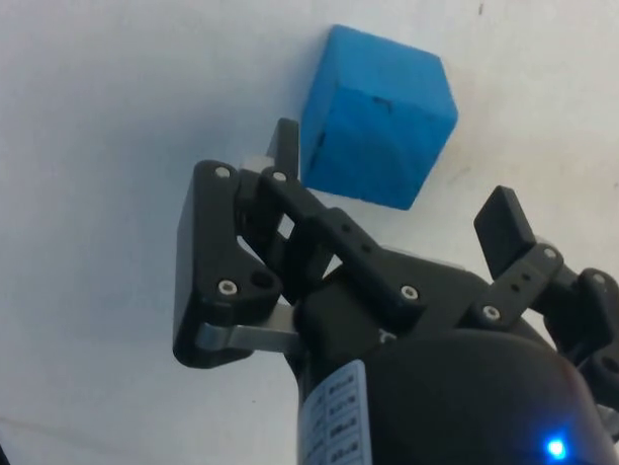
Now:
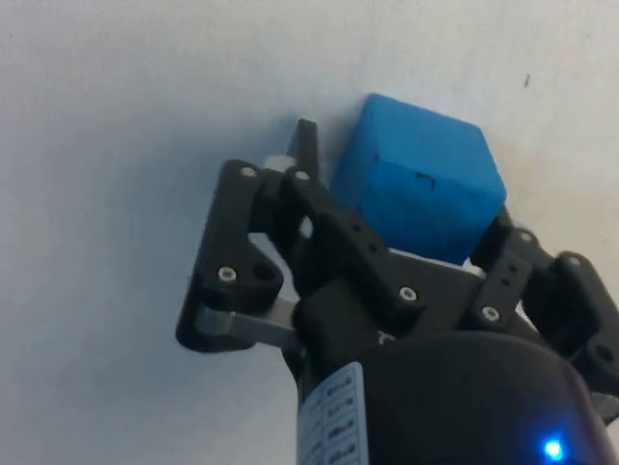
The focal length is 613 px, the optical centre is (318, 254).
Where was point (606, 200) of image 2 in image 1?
[559, 125]
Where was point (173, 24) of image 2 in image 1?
out of view
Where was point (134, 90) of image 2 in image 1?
[106, 26]
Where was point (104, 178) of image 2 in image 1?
[82, 114]
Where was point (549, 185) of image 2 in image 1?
[506, 113]
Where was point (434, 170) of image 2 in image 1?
[391, 95]
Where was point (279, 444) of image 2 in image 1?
[263, 371]
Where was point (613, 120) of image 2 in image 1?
[563, 46]
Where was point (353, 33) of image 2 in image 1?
out of view
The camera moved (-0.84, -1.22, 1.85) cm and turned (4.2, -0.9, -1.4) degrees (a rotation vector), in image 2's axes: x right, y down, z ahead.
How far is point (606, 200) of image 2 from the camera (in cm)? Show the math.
Match in image 1: (559, 125)
Lens distortion: small
Corrected for the turn = (559, 125) rotated by (-4.2, 0.9, 1.4) degrees = (570, 177)
Shift in x = 570 − 606 = -36 px
Pixels from centre = 570 − 318 = 252 px
Depth = (focal length × move right − pixels from centre × move ahead) ÷ shift = (613 × (-0.84) − 252 × 1.85) ÷ (-36) = (-514.92 − 466.2) ÷ (-36) = -981.12 ÷ (-36) = 27.3 cm
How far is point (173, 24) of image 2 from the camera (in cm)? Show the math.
Match in image 1: out of view, so can't triangulate
Estimated depth ≈ 23.0 cm
